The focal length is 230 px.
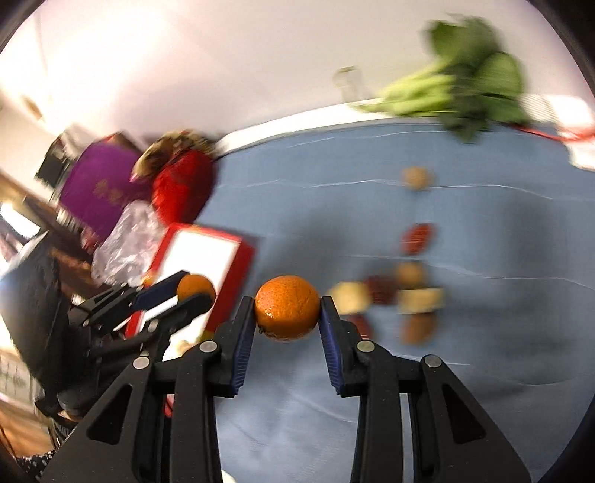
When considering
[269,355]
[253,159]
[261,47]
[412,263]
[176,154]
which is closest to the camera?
[412,263]

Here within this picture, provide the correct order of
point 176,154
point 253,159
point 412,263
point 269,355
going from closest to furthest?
point 412,263 < point 269,355 < point 253,159 < point 176,154

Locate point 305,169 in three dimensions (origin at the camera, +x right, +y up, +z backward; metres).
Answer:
(0.025, 0.094, -0.281)

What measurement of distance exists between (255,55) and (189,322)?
0.352m

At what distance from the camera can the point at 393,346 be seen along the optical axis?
0.484 feet

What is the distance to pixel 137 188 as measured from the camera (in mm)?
541

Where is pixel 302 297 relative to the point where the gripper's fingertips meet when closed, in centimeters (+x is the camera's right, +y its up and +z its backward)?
(0.7, 1.1, 2.2)

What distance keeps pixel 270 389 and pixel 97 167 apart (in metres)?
0.662

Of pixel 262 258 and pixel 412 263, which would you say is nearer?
pixel 412 263

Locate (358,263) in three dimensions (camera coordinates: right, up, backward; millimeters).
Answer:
(64, -17, -194)

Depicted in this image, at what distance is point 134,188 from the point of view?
535 millimetres

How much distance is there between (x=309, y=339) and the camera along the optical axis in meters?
0.197

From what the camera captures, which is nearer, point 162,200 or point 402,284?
point 402,284

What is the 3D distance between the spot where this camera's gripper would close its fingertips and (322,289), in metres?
0.086

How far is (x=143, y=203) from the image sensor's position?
0.475 meters

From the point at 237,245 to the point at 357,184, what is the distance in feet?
0.491

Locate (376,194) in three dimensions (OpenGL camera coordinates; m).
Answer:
(0.088, 0.047, -0.205)

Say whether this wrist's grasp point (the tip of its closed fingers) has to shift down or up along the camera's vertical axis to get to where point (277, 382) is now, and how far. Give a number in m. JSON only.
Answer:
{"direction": "down", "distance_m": 0.098}

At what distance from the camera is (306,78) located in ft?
0.889

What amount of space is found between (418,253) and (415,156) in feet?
0.332

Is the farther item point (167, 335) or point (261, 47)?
point (261, 47)

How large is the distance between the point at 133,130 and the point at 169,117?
0.994 ft

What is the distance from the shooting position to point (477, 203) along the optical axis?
135mm

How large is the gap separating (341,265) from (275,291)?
0.111 metres

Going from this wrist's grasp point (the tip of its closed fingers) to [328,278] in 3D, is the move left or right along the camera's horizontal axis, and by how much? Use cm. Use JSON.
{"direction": "right", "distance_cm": 3.8}

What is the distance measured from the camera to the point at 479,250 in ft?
0.410

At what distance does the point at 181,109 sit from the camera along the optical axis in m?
0.445
